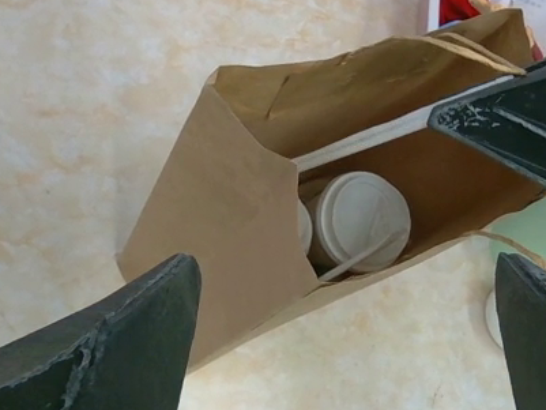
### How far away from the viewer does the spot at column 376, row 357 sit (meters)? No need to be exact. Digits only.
0.60

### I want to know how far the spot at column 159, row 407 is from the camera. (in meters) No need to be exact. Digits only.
0.12

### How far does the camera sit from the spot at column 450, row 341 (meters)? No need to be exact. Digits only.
0.64

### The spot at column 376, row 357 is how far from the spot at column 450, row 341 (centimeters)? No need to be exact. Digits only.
10

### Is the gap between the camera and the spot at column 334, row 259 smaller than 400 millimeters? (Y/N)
N.

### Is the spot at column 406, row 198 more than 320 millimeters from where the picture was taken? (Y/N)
Y.

